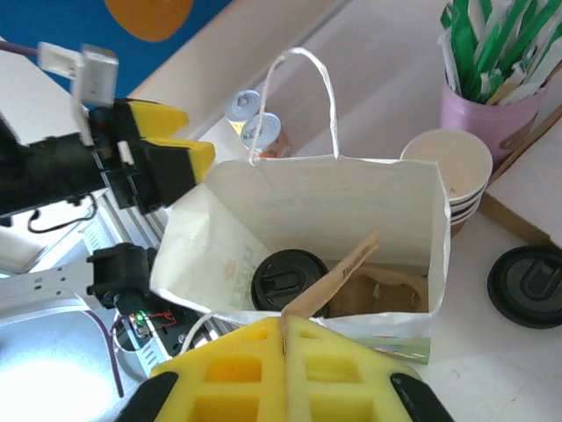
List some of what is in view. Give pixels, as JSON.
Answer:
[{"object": "thin tan strip", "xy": [338, 272]}]

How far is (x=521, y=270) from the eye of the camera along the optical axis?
1.259 ft

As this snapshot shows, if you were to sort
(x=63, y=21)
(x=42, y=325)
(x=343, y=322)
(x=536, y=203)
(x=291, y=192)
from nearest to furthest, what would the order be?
(x=343, y=322) < (x=291, y=192) < (x=536, y=203) < (x=63, y=21) < (x=42, y=325)

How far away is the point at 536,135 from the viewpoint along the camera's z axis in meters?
0.45

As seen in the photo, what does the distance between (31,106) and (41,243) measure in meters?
0.31

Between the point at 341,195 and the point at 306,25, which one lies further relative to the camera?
the point at 306,25

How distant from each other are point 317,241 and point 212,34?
51.9cm

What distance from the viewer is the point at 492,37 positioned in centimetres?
33.9

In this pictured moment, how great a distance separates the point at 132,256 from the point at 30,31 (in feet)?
1.21

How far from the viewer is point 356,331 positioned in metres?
0.23

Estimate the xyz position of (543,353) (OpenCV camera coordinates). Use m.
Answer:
(0.293, 0.158, 0.379)

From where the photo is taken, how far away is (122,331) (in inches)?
23.17

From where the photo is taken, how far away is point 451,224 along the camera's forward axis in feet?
1.26

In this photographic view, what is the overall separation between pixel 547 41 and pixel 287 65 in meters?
0.49

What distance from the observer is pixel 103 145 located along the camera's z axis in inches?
11.34

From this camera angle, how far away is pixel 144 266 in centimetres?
49.0

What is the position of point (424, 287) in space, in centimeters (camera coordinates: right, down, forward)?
(17.8, 9.3, 42.0)

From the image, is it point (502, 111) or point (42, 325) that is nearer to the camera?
point (502, 111)
